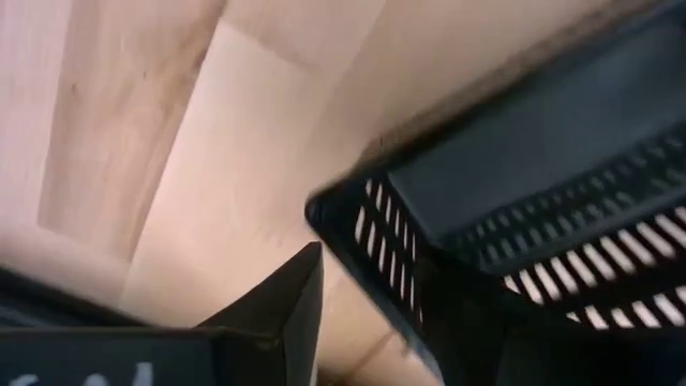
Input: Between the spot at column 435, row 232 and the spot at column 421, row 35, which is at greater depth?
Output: the spot at column 435, row 232
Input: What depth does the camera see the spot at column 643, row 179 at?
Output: about 13.4 cm
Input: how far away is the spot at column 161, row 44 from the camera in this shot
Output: about 12.3 cm
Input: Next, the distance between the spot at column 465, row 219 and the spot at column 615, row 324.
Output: about 6.2 cm
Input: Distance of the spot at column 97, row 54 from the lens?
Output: about 12.6 cm
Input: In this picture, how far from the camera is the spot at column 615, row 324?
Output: about 12.0 cm
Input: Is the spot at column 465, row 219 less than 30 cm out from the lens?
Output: yep
